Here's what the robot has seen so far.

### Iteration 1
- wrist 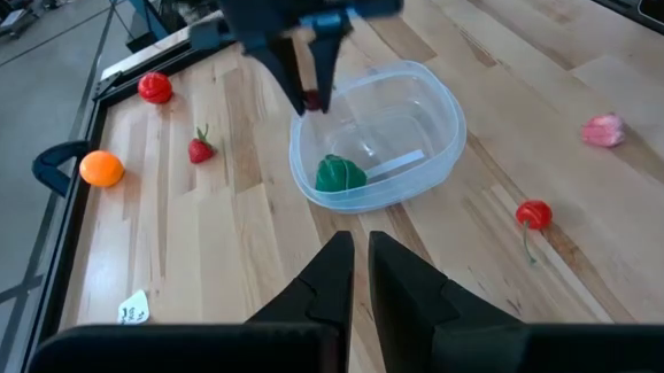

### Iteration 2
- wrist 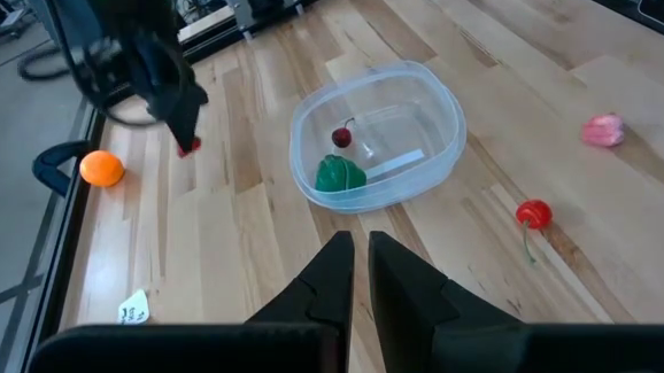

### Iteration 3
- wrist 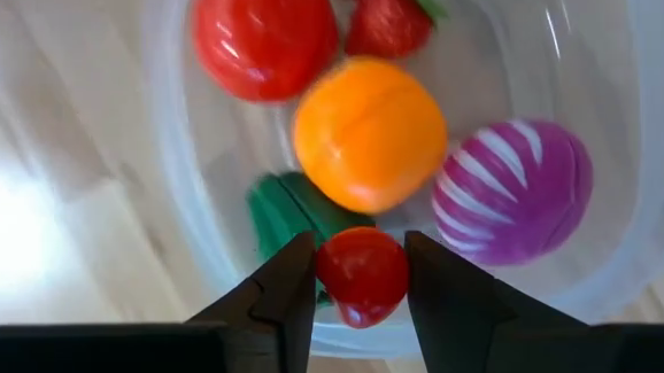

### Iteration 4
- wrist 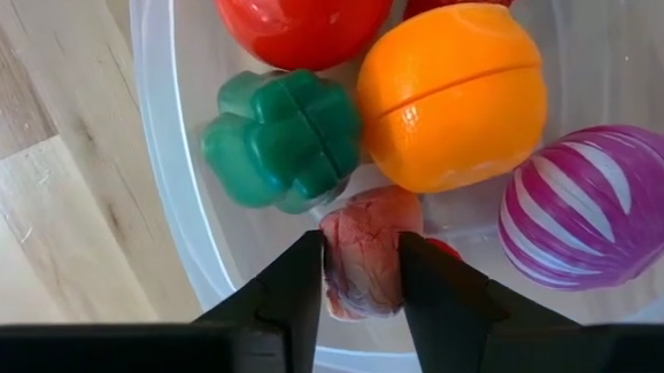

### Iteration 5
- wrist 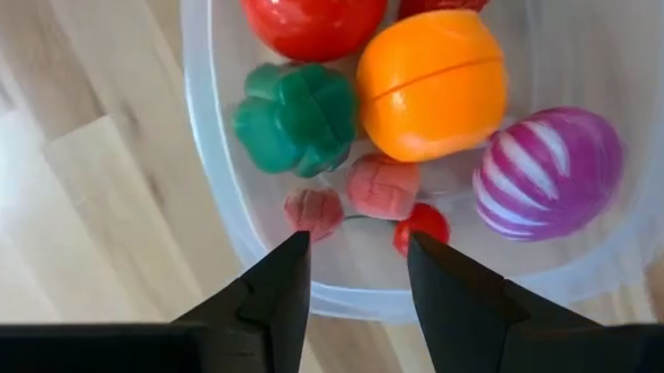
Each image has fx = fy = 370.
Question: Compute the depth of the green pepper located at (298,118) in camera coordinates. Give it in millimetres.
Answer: Seen from the camera, the green pepper located at (298,118) lies at a depth of 119mm.

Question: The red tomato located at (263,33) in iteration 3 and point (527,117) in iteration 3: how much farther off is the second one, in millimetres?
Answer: Subtracting the depth of the red tomato located at (263,33) in iteration 3 from that of point (527,117) in iteration 3 gives 28mm.

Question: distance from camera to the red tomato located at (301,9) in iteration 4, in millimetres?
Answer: The estimated depth of the red tomato located at (301,9) in iteration 4 from the camera is 93mm.

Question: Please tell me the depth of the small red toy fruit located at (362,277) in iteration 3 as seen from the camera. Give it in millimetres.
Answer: The distance from the camera to the small red toy fruit located at (362,277) in iteration 3 is 90mm.

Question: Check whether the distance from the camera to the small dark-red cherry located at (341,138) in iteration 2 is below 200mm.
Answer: no

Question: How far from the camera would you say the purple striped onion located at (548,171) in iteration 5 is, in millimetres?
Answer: The camera sees the purple striped onion located at (548,171) in iteration 5 at a depth of 123mm.

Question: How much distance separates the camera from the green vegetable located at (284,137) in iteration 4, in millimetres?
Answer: From the lens, the green vegetable located at (284,137) in iteration 4 is about 92mm away.

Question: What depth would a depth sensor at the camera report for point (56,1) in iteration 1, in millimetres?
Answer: Point (56,1) in iteration 1 lies at roughly 4681mm from the camera.

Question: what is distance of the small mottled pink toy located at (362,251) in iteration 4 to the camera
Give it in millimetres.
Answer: The depth at the small mottled pink toy located at (362,251) in iteration 4 is 96mm.

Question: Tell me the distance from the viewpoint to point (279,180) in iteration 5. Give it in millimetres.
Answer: Point (279,180) in iteration 5 is at a depth of 185mm.

